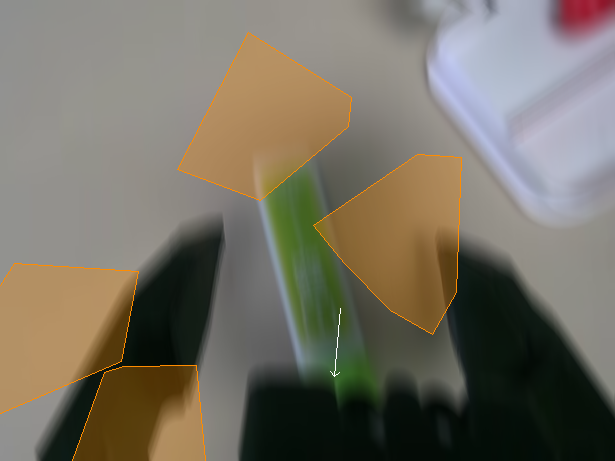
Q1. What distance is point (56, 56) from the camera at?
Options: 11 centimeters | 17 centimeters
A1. 17 centimeters

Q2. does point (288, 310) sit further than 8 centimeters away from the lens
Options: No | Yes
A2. Yes

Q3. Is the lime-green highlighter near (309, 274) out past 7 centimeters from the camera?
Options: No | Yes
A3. Yes

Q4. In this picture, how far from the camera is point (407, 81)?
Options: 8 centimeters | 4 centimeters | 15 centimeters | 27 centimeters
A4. 15 centimeters

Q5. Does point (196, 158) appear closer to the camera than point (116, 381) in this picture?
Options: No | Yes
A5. No

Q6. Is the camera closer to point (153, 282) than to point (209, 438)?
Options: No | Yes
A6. Yes

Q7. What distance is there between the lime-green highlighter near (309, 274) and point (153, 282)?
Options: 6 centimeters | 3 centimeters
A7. 6 centimeters

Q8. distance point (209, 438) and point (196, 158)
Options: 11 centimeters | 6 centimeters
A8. 11 centimeters

